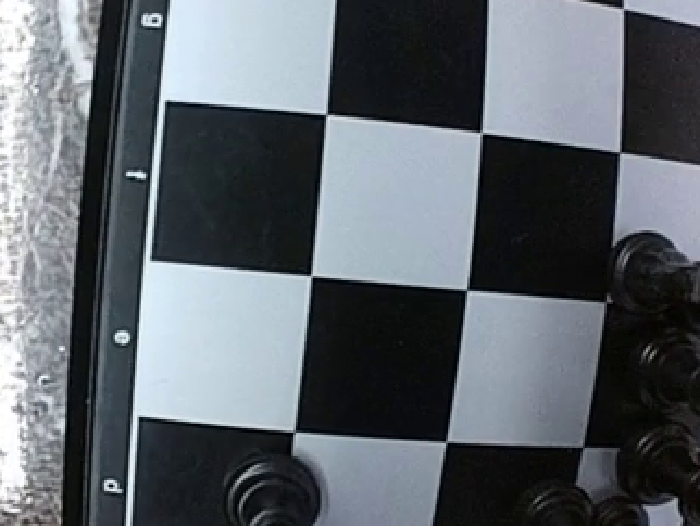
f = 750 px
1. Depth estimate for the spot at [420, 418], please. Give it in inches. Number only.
5.9
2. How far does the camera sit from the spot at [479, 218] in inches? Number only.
5.8
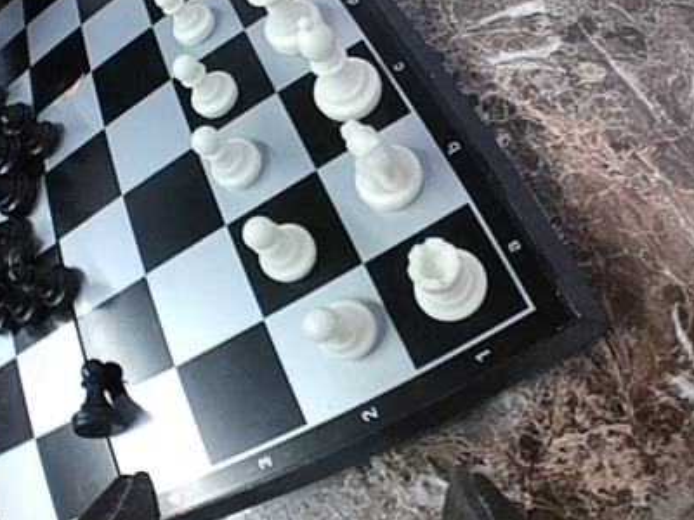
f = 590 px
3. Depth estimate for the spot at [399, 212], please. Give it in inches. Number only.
6.1
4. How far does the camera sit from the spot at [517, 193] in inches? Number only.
5.8
